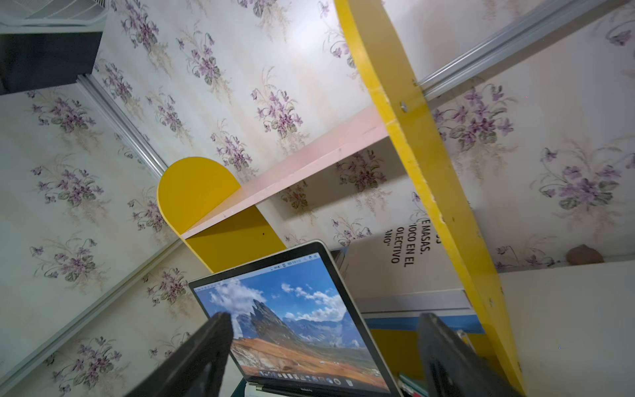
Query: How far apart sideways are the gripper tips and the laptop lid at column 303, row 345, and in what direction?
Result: My estimate is 2.3 centimeters left.
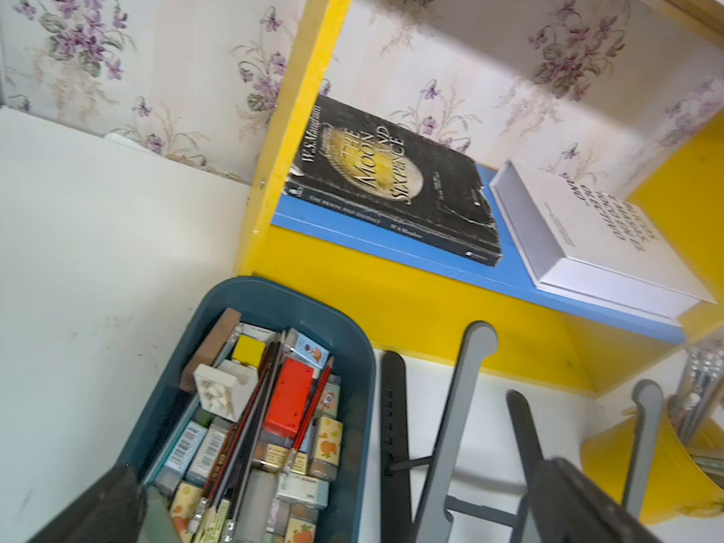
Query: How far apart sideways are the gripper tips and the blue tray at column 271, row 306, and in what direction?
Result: My estimate is 6.9 centimeters left.
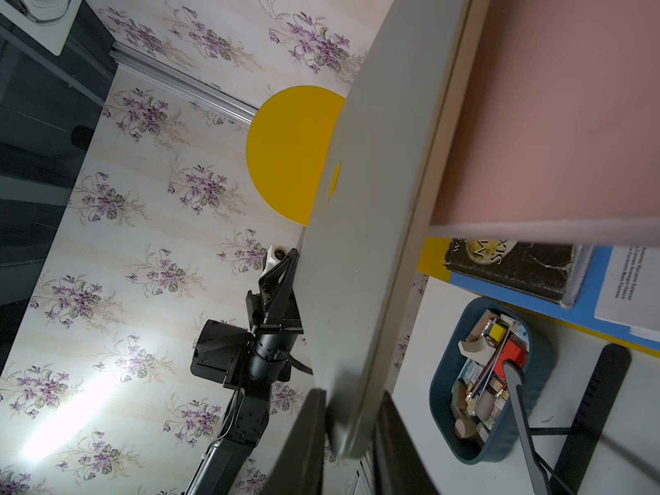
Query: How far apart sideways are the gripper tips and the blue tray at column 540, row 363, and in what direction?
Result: My estimate is 28.6 centimeters right.
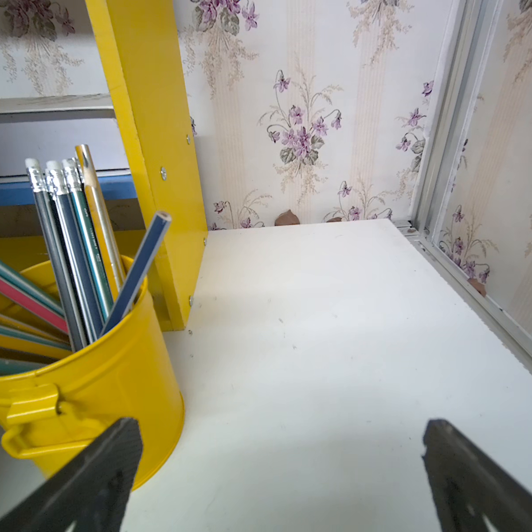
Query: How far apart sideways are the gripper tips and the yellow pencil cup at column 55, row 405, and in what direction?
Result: My estimate is 9.8 centimeters left.
